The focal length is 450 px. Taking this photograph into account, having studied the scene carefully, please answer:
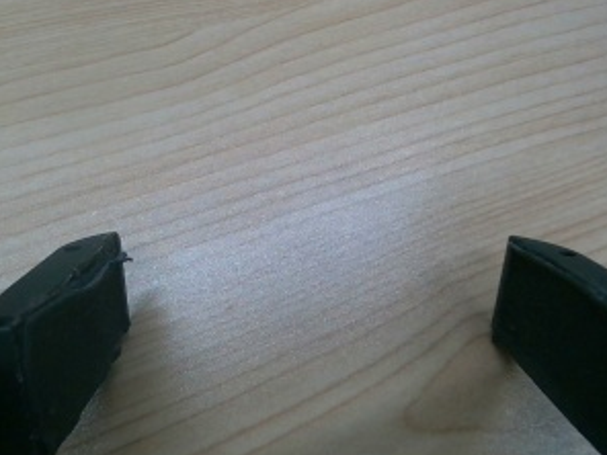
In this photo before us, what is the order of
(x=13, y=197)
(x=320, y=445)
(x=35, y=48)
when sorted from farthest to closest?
(x=35, y=48)
(x=13, y=197)
(x=320, y=445)

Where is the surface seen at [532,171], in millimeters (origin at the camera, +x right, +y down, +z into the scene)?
(62, -15, 127)

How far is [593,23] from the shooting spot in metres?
0.159

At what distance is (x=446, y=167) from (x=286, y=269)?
54 mm

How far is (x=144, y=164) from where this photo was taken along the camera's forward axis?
12.0 centimetres

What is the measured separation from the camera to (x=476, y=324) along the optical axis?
0.105 meters

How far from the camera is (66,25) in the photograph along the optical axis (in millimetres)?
145

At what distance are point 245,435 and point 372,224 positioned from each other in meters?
0.058

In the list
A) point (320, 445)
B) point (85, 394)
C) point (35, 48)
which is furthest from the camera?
point (35, 48)

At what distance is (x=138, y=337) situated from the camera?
0.321 ft

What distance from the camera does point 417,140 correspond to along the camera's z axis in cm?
13.0

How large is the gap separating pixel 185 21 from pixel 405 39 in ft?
0.243

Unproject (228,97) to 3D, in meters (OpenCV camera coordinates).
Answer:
(-0.023, -0.039, 0.134)

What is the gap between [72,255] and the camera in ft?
0.254

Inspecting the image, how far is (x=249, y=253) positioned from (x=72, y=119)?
2.70 inches

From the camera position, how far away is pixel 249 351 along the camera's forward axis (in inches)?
3.86

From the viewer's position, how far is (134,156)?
0.121m

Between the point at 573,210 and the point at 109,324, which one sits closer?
the point at 109,324

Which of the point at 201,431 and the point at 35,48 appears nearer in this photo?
the point at 201,431

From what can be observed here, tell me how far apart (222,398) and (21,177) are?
8.1 centimetres

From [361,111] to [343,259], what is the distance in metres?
0.049

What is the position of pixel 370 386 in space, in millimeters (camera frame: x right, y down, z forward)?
(14, 34, 96)

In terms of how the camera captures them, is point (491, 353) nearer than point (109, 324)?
No
